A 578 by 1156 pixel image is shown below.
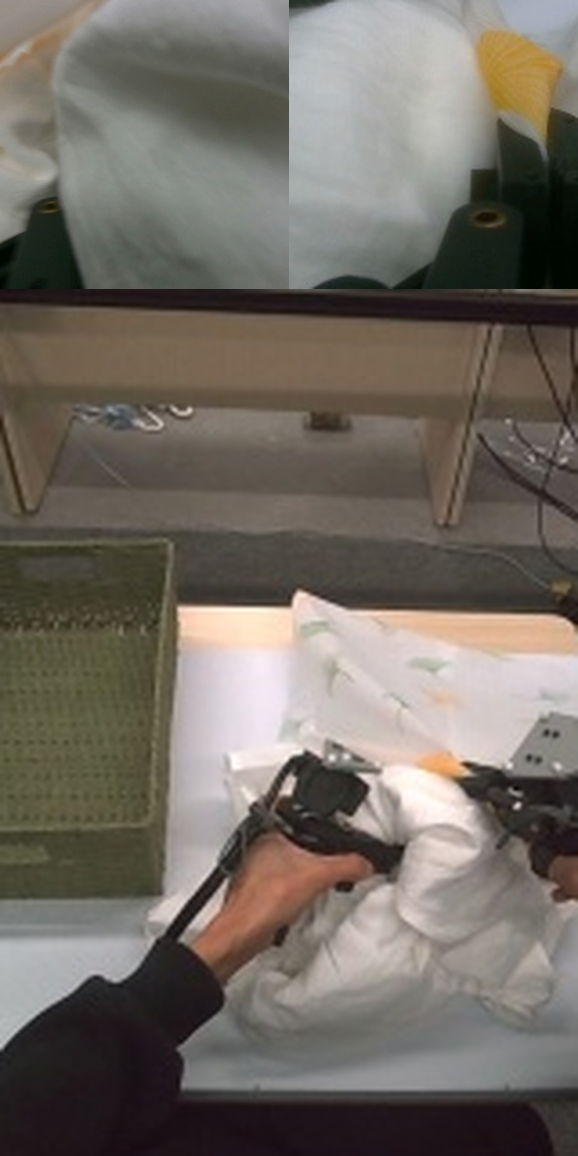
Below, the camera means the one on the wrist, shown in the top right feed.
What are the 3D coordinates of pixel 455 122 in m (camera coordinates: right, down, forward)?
(0.006, -0.006, 0.120)

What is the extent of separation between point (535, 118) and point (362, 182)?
4.0 centimetres

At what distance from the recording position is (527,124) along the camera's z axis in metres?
0.10

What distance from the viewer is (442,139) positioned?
0.383ft

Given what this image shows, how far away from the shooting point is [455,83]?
0.13m

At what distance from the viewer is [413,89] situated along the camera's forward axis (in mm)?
127

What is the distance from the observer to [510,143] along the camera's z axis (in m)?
0.09

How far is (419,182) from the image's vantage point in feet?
0.35

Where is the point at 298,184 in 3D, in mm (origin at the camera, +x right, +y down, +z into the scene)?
(-27, 8, 95)

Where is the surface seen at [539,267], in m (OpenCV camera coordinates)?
(0.019, 0.022, 0.080)

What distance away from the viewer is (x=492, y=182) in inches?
3.53

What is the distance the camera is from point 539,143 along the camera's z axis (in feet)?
0.30

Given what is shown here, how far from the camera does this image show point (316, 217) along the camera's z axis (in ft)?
0.31
